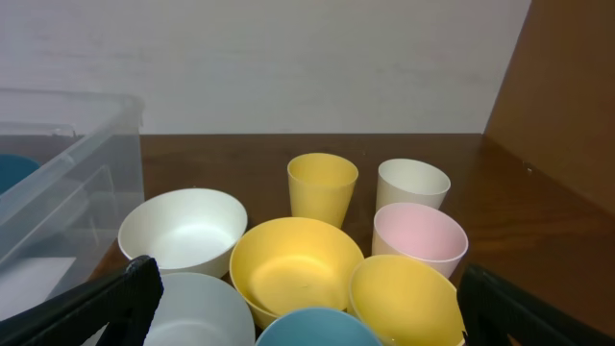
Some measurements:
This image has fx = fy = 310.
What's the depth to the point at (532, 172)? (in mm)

Approximately 560 mm.

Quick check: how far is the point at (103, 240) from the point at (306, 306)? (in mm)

About 216 mm, straight-line.

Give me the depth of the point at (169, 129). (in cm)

About 59.0 cm.

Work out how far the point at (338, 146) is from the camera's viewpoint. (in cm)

Roughly 59.8 cm.

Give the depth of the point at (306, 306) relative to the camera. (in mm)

288 mm from the camera.

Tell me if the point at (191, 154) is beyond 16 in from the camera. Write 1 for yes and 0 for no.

1

